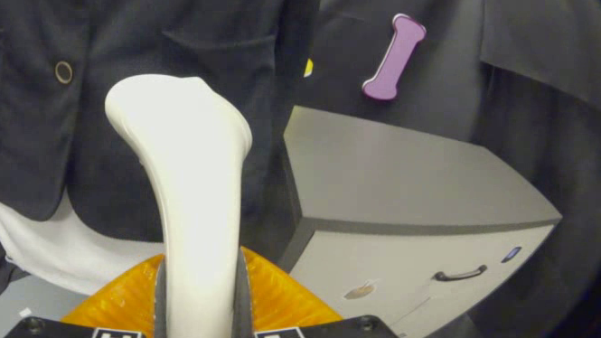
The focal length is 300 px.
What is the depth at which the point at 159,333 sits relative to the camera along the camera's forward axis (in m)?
0.072

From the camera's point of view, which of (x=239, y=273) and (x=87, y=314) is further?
(x=239, y=273)

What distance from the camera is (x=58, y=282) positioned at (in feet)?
0.976

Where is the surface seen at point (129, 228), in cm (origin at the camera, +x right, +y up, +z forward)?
(-17.7, -7.8, 27.4)

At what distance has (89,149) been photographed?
230 mm

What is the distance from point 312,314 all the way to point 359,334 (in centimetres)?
2.4

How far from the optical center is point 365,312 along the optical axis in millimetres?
357

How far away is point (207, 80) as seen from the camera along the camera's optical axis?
0.228 m

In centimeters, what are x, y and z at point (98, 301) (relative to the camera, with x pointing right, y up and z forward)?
(-6.8, -5.9, 8.0)

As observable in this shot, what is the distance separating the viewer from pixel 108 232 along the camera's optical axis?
269 mm

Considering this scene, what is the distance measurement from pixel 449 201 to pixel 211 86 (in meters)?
0.312

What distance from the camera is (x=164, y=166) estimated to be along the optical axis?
124 mm

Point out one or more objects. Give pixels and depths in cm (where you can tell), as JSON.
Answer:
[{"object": "drawer handle", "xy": [474, 274]}, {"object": "black blazer", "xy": [162, 7], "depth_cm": 19.4}, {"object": "grey cabinet", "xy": [415, 188], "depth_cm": 34.3}, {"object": "white shirt", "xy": [62, 247], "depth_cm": 26.8}, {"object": "white garment steamer", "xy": [189, 170], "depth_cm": 12.7}]

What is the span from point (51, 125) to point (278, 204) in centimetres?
24.2

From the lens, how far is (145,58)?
209 mm

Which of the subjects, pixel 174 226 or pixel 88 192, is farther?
pixel 88 192

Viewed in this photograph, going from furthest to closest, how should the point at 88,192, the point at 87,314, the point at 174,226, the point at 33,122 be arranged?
the point at 88,192 → the point at 33,122 → the point at 174,226 → the point at 87,314

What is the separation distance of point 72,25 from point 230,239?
0.813 feet
